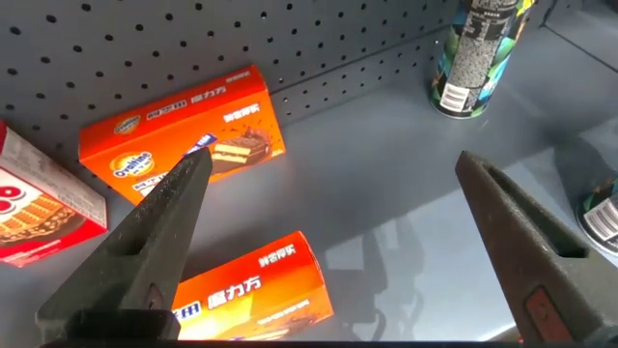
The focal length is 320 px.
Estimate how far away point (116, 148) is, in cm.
27.1
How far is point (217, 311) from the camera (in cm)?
17.8
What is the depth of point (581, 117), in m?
0.355
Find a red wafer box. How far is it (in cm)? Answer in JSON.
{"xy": [52, 208], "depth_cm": 27.8}
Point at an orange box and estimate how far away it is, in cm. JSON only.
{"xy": [217, 116], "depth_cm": 29.0}
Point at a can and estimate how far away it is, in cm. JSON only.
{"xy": [486, 28], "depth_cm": 27.4}
